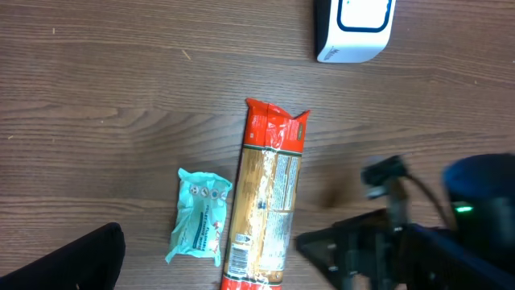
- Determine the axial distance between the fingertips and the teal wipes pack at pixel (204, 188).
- approx. 22.2 centimeters
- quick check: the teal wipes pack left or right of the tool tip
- left
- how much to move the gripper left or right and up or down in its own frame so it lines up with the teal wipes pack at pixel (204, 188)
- left by 7.3 centimeters, down by 13.6 centimeters
